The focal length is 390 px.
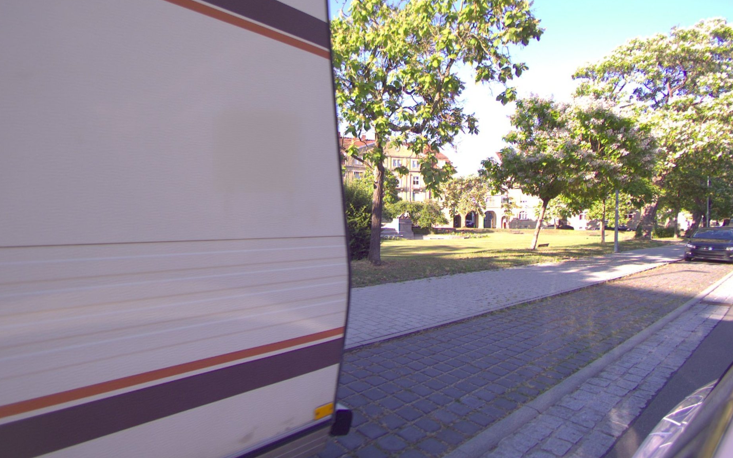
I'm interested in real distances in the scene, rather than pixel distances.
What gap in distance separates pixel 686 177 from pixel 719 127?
44.8 ft

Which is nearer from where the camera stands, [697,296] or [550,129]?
[697,296]

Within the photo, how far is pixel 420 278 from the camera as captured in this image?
9278 mm

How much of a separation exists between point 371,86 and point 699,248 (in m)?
20.3

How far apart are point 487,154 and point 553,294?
934cm

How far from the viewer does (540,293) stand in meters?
8.09

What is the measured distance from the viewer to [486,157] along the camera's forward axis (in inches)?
642

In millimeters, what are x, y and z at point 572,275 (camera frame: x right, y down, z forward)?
(5542, 1200, 10670)

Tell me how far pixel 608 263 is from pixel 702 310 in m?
6.76

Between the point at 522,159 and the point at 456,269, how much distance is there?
616cm

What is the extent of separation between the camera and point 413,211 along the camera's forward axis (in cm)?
7088

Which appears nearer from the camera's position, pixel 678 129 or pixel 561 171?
pixel 561 171

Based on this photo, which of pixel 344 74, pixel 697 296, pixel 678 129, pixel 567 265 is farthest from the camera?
pixel 678 129

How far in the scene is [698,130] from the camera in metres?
25.7

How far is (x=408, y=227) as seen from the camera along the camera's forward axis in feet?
224

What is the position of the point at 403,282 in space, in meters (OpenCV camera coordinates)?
(0.81, 1.12, 8.64)

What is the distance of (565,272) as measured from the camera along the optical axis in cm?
1102

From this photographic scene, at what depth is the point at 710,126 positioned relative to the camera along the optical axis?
994 inches

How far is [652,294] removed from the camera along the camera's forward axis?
8611 mm

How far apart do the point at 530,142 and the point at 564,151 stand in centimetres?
303

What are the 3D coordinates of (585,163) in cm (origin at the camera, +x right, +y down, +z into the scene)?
(743, -215, 1342)

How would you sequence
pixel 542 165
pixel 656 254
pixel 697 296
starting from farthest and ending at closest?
1. pixel 656 254
2. pixel 542 165
3. pixel 697 296

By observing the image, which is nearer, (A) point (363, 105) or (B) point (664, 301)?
(A) point (363, 105)
